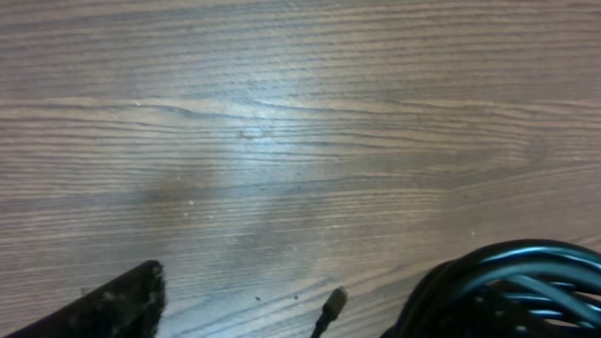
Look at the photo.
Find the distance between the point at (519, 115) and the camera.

355 millimetres

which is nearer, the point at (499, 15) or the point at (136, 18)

The point at (136, 18)

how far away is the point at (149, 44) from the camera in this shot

254 millimetres

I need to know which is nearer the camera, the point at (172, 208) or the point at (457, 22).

The point at (172, 208)

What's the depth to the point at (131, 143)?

252 millimetres

